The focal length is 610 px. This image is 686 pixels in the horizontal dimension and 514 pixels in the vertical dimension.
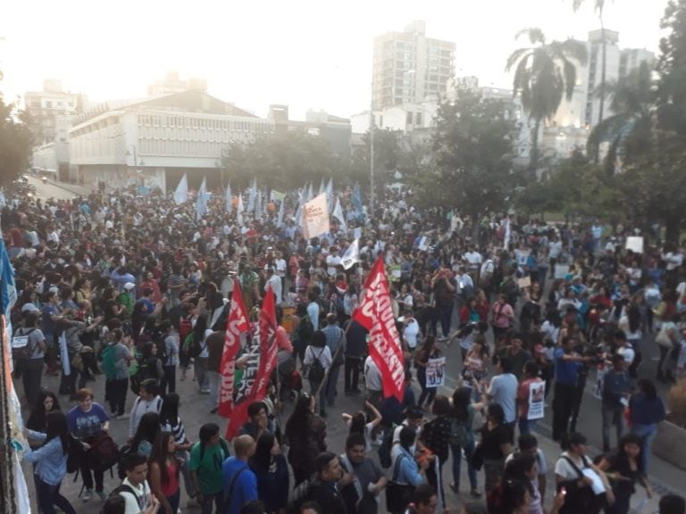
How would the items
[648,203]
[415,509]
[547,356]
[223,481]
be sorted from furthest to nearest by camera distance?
[648,203] → [547,356] → [223,481] → [415,509]

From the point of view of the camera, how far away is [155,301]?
12055mm

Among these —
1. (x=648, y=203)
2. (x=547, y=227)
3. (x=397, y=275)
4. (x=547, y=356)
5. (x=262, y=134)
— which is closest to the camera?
(x=547, y=356)

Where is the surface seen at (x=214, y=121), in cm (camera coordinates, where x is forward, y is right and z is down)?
(5359, -1124, -1187)

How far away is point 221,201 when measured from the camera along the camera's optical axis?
3709 cm

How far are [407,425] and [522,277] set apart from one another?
9380 millimetres

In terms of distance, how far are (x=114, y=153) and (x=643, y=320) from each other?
163 feet

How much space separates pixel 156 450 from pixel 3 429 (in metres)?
1.67

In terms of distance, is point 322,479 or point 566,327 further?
point 566,327

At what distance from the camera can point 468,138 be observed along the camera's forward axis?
2319cm

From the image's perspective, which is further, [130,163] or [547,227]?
[130,163]

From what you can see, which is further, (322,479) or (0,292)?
(0,292)

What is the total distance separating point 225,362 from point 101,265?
8.85 meters

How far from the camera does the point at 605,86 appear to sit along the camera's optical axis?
28031 millimetres

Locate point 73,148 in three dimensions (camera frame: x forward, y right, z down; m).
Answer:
(70.56, -31.10, -12.53)

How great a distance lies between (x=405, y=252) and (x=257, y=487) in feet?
43.2

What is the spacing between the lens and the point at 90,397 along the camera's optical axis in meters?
6.04

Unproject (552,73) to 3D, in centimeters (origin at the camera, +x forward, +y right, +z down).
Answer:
(3688, 1264, -1108)

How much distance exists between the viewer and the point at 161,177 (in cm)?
5266

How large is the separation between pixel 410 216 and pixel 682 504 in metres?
24.4

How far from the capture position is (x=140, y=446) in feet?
17.9

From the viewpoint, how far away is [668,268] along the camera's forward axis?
51.3ft

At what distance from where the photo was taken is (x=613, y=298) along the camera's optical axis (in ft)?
39.5
